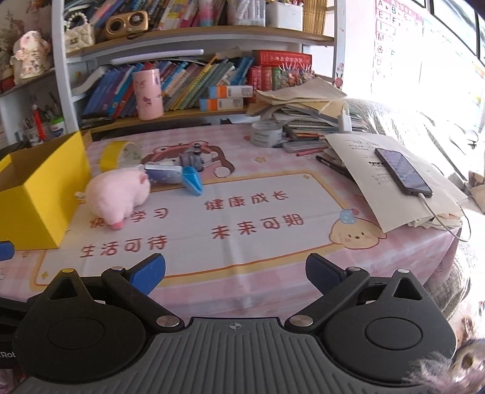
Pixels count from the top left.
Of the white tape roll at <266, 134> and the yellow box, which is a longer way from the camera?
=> The white tape roll.
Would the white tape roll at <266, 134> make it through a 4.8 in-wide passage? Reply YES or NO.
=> YES.
